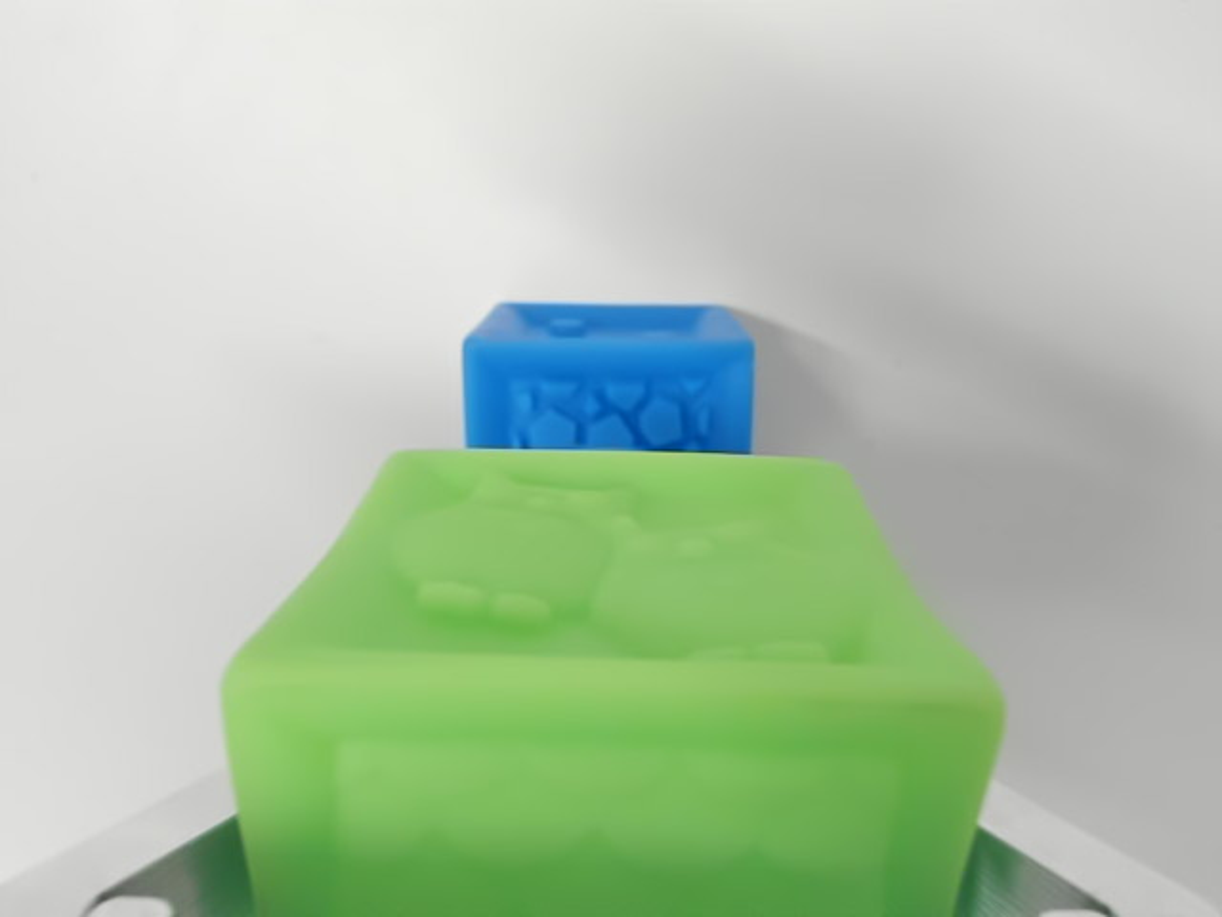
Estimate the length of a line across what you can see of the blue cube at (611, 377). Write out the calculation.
Physical size ≈ 5.4 cm
Endpoints: (462, 374), (754, 380)
Apparent size = sqrt((754 - 462)^2 + (380 - 374)^2) = 292 px
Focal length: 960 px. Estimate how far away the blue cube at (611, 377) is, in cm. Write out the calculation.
Distance from the camera = focal length * physical size / apparent size = 960 * 5.4 / 292 = 17.8 cm
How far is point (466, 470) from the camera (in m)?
0.103
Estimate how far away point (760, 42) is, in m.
0.212
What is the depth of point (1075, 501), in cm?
24.0
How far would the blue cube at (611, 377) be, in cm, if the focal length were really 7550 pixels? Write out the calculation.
Distance from the camera = focal length * physical size / apparent size = 7550 * 5.4 / 292 = 139.6 cm
